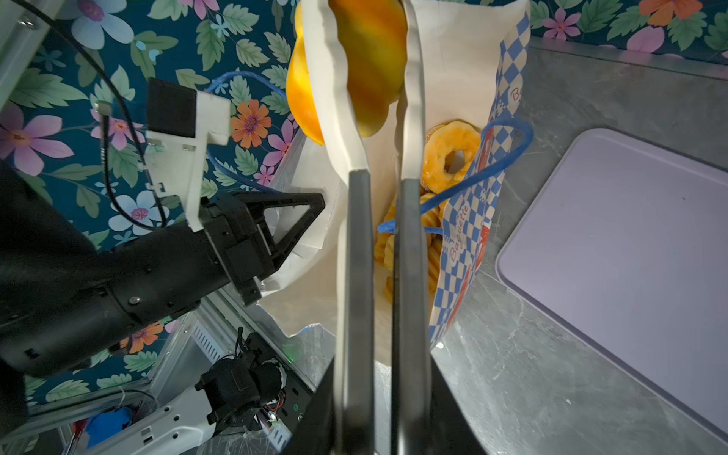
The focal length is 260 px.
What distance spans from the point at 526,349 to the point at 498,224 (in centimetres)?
17.9

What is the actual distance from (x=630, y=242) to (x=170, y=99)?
52.4 centimetres

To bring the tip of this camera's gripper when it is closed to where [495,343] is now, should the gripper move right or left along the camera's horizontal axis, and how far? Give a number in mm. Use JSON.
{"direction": "right", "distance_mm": 174}

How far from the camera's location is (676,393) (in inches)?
12.15

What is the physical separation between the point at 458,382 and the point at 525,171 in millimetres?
334

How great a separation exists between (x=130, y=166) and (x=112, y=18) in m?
0.21

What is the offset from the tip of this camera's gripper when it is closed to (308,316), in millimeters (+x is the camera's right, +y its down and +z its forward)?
(-60, 26, 121)

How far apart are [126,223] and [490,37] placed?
25.46 inches

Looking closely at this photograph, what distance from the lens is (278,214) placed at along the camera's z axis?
9.00 inches

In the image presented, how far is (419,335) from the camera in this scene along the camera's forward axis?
0.06 meters

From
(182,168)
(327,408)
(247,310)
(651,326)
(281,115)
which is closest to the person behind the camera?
(327,408)

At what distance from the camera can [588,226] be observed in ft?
1.23

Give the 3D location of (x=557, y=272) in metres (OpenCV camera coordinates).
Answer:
(0.260, 0.073, 0.376)

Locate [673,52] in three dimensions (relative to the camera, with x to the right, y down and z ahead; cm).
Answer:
(45.4, -24.5, 39.4)

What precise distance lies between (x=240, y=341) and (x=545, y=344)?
563 millimetres

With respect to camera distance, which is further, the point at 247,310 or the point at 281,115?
the point at 281,115

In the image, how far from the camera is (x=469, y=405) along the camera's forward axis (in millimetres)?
384

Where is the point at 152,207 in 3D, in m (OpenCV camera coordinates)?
(-0.447, -0.023, 0.497)

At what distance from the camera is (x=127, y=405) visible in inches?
22.97

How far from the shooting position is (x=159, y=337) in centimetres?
61.7

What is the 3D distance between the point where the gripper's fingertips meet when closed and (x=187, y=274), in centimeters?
15.6

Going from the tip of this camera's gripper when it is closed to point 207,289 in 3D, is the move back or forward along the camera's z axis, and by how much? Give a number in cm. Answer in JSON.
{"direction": "forward", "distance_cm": 9.3}

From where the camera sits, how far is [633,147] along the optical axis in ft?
1.23

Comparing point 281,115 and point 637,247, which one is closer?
point 637,247

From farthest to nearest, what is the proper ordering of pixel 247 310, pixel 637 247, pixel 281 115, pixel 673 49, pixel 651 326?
pixel 281 115 > pixel 247 310 > pixel 673 49 > pixel 637 247 > pixel 651 326

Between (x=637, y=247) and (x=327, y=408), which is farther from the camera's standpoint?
(x=637, y=247)

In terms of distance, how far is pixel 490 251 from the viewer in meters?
0.42
